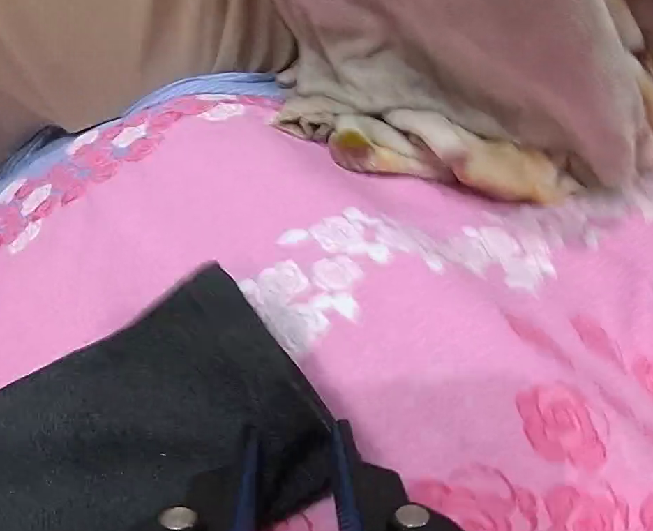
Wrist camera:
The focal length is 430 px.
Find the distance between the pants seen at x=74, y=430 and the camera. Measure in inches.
4.8 inches.
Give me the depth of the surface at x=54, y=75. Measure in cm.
31.0 centimeters.
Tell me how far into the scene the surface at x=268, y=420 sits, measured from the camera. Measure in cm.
11.9 centimeters.
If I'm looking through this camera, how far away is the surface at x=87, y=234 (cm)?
22.6 centimeters.
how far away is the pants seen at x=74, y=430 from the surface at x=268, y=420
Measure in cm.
6.9 centimeters.
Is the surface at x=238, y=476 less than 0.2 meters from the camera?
Yes.
